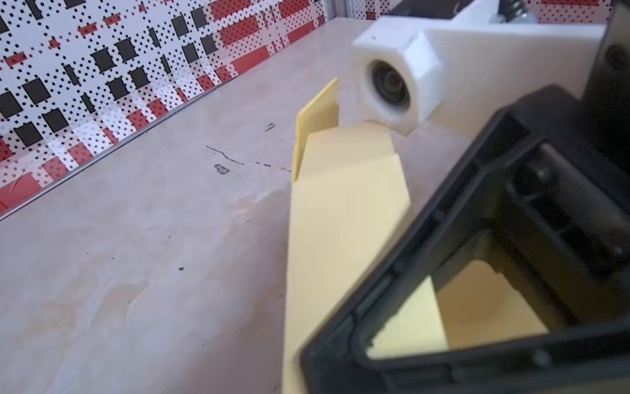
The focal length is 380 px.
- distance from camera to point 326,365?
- The camera is separated from point 326,365 by 83 mm.
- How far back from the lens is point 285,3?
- In this image, the depth of point 285,3 is roughly 634 mm.
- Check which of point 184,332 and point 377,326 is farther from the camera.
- Between point 377,326 and point 184,332, the one that lies farther from the camera is point 184,332.
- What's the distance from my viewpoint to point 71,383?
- From the viewpoint of this photo, point 71,383 is 232 mm away.
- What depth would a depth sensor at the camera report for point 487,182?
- Point 487,182 has a depth from the camera of 89 mm.
